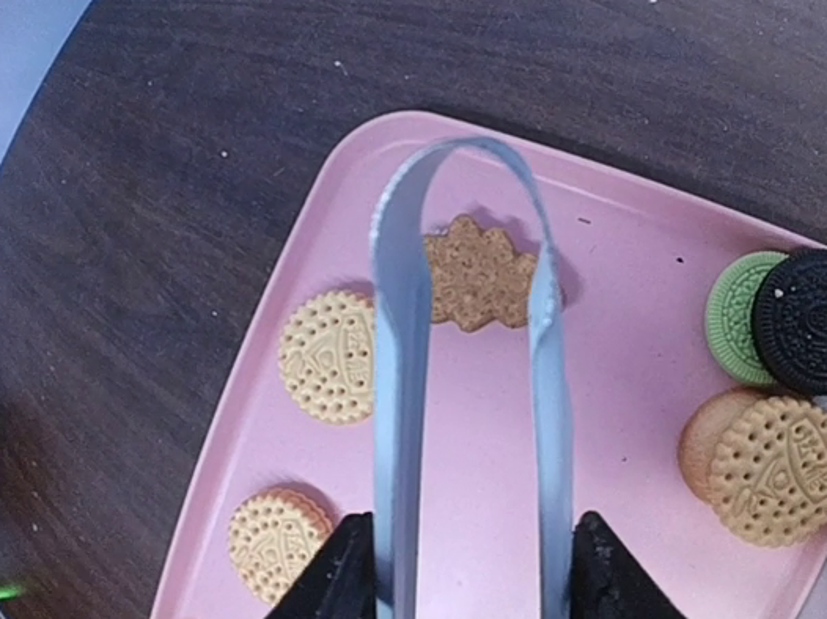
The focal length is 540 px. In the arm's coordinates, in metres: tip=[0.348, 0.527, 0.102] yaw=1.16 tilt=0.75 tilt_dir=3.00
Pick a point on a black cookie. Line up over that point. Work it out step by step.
Black cookie: at (821, 330)
Going straight down, the gripper lands at: (531, 484)
Error right in the picture ≈ 0.094 m
Error up in the picture ≈ 0.040 m
Picture right, in the arm's axes = (cos(yaw), sin(yaw)) = (cos(1.16), sin(1.16)) = (0.399, 0.917)
Picture up, in the arm's axes = (-sin(yaw), cos(yaw)) = (-0.917, 0.399)
Move = error right · picture right + error up · picture up = 0.094 · (0.399, 0.917) + 0.040 · (-0.917, 0.399) = (0.001, 0.102) m
New position = tip + move = (0.348, 0.527) + (0.001, 0.102) = (0.349, 0.629) m
Length of the move = √(0.001² + 0.102²) = 0.102 m
Lined up already (within 0.02 m)? 0.102 ≥ 0.02, so no
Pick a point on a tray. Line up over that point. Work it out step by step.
Tray: at (646, 247)
Going straight down, the gripper lands at: (531, 484)
Error right in the picture ≈ 0.044 m
Error up in the picture ≈ 0.078 m
Picture right, in the arm's axes = (cos(yaw), sin(yaw)) = (cos(1.16), sin(1.16)) = (0.399, 0.917)
Picture up, in the arm's axes = (-sin(yaw), cos(yaw)) = (-0.917, 0.399)
Move = error right · picture right + error up · picture up = 0.044 · (0.399, 0.917) + 0.078 · (-0.917, 0.399) = (-0.054, 0.071) m
New position = tip + move = (0.348, 0.527) + (-0.054, 0.071) = (0.294, 0.598) m
Length of the move = √((-0.054)² + 0.071²) = 0.089 m
Lined up already (within 0.02 m)? 0.089 ≥ 0.02, so no
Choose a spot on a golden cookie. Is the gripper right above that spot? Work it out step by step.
Golden cookie: at (327, 341)
Going straight down, the gripper lands at: (531, 484)
Error right in the picture ≈ -0.069 m
Error up in the picture ≈ 0.050 m
Picture right, in the arm's axes = (cos(yaw), sin(yaw)) = (cos(1.16), sin(1.16)) = (0.399, 0.917)
Picture up, in the arm's axes = (-sin(yaw), cos(yaw)) = (-0.917, 0.399)
Move = error right · picture right + error up · picture up = -0.069 · (0.399, 0.917) + 0.050 · (-0.917, 0.399) = (-0.073, -0.043) m
New position = tip + move = (0.348, 0.527) + (-0.073, -0.043) = (0.275, 0.484) m
Length of the move = √((-0.073)² + (-0.043)²) = 0.085 m
Lined up (within 0.02 m)? 0.085 ≥ 0.02, so no
